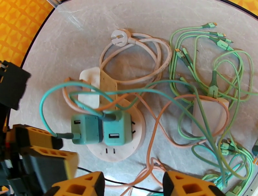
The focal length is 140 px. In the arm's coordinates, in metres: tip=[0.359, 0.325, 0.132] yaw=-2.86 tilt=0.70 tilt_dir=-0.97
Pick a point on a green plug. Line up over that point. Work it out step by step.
Green plug: pixel (117, 128)
Spot straight below the gripper: (155, 149)
Offset right in the image ≈ -0.033 m
Offset up in the image ≈ 0.033 m
Image right, in the arm's axes = (cos(yaw), sin(yaw)) = (cos(-2.86), sin(-2.86)) = (-0.961, -0.278)
Image up, in the arm's axes = (-sin(yaw), cos(yaw)) = (0.278, -0.961)
Move = offset right × image right + offset up × image up = -0.033 × (-0.961, -0.278) + 0.033 × (0.278, -0.961) = (0.041, -0.023) m
Target = tip + move = (0.359, 0.325) + (0.041, -0.023) = (0.400, 0.302) m
Length of the move = √(0.041² + (-0.023)²) = 0.047 m
Already lined up (within 0.02 m)? 0.047 ≥ 0.02, so no
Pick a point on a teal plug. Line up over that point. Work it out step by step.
Teal plug: pixel (85, 129)
Spot straight below the gripper: (155, 149)
Offset right in the image ≈ -0.077 m
Offset up in the image ≈ 0.033 m
Image right, in the arm's axes = (cos(yaw), sin(yaw)) = (cos(-2.86), sin(-2.86)) = (-0.961, -0.278)
Image up, in the arm's axes = (-sin(yaw), cos(yaw)) = (0.278, -0.961)
Move = offset right × image right + offset up × image up = -0.077 × (-0.961, -0.278) + 0.033 × (0.278, -0.961) = (0.083, -0.010) m
Target = tip + move = (0.359, 0.325) + (0.083, -0.010) = (0.442, 0.315) m
Length of the move = √(0.083² + (-0.010)²) = 0.084 m
Already lined up (within 0.02 m)? 0.084 ≥ 0.02, so no
